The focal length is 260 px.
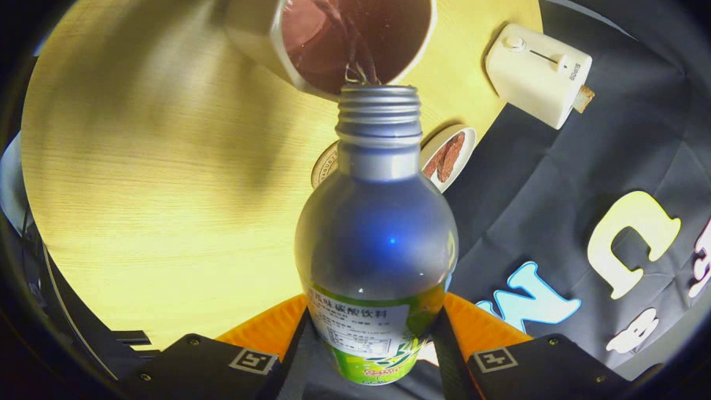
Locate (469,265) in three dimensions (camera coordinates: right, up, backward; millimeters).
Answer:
(349, -235, -717)

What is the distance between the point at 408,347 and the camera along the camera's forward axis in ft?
0.35

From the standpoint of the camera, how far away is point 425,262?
0.263 feet

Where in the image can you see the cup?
(336,15)

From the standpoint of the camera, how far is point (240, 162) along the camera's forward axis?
26.6 centimetres

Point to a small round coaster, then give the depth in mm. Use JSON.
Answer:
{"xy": [324, 166], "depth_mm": 344}

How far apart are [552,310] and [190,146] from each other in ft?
3.16

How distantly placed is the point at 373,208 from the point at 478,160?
28.25 inches

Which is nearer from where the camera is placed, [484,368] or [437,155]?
[484,368]

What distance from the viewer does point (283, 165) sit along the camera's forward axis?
1.003 feet

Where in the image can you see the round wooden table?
(141,174)

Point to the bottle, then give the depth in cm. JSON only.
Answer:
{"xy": [377, 244], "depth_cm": 7.7}

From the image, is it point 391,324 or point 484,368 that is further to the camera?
point 391,324

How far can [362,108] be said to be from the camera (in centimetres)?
7.4

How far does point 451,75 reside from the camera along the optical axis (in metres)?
0.35

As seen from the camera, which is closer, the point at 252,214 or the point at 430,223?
the point at 430,223

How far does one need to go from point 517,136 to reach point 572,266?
0.48m

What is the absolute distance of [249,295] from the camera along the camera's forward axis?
0.49 metres

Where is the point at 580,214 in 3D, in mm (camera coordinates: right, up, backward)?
(630, -54, -519)

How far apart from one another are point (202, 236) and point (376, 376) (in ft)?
0.96

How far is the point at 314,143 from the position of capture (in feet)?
1.01
